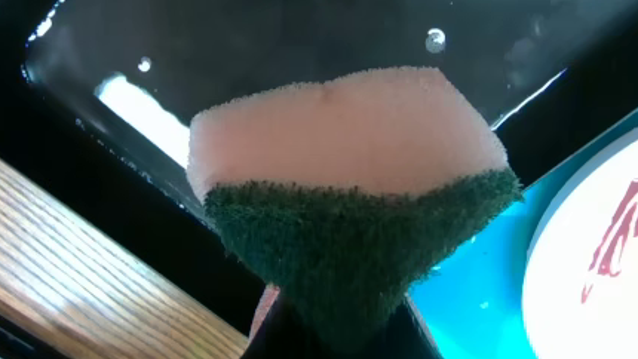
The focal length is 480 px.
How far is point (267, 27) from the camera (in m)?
0.20
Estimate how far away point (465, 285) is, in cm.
25.4
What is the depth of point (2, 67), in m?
0.20
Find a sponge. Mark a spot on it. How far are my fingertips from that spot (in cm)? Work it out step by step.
Where the fingertips would meet: at (333, 284), depth ≈ 9.5 cm
Sponge: at (352, 177), depth ≈ 6.8 cm
Ahead = object depth − fingertip depth = 6.8 − 9.5 = -2.7 cm
Right of the fingertips ≈ 0.3 cm
Down from the fingertips ≈ -2.5 cm
Total distance = √(ahead² + right² + down²) = √((-2.7)² + 0.3² + (-2.5)²) = 3.7 cm
